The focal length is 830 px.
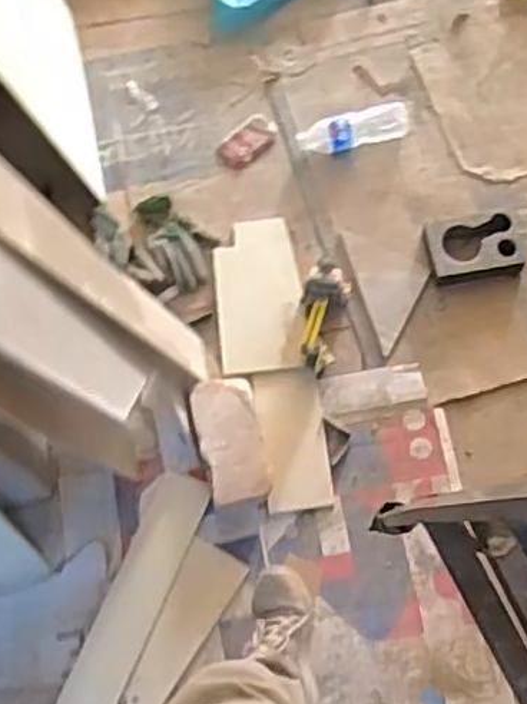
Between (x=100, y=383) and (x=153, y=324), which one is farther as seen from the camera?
(x=153, y=324)

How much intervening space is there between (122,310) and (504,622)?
28.74 inches

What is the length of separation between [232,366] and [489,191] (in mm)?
618

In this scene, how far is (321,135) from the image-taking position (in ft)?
5.78

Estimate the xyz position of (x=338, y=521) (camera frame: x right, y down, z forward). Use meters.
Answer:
(0.138, 0.311, 1.483)

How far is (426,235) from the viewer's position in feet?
5.36

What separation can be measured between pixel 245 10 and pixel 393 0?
318 mm

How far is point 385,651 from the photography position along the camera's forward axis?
1380 mm

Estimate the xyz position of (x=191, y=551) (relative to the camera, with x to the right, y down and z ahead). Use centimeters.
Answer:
(-12.9, 35.9, 146.2)

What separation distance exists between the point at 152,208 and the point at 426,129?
587mm

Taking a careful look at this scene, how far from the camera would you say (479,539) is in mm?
942

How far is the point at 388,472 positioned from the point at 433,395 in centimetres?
17.1

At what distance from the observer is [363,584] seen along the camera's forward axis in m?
1.42

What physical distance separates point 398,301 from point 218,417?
16.75 inches

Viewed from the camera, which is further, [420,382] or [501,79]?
[501,79]

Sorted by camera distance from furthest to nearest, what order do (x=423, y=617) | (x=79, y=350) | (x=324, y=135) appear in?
1. (x=324, y=135)
2. (x=423, y=617)
3. (x=79, y=350)

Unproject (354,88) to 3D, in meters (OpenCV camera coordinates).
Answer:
(0.197, -0.545, 1.831)

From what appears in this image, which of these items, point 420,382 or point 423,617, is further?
point 420,382

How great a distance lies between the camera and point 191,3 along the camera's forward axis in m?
1.92

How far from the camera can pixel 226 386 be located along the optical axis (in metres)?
1.54

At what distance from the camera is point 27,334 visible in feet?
3.47

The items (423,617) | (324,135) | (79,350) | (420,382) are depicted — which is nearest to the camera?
(79,350)

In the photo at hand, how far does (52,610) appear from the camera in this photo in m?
1.45
